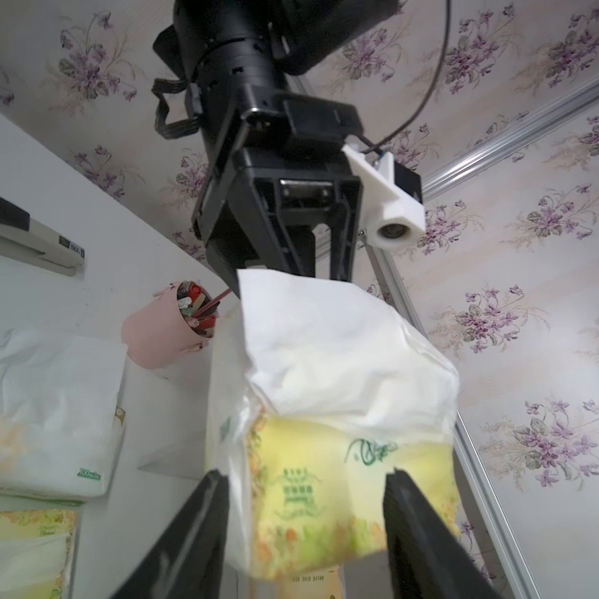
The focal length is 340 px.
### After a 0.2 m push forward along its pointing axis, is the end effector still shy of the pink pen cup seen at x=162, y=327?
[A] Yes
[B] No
A

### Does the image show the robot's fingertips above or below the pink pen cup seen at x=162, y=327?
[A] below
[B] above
A

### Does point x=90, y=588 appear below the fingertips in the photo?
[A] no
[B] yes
B

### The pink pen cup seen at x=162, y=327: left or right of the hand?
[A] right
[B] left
B

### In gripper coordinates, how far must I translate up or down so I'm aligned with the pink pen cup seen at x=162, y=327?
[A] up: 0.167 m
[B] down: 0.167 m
B

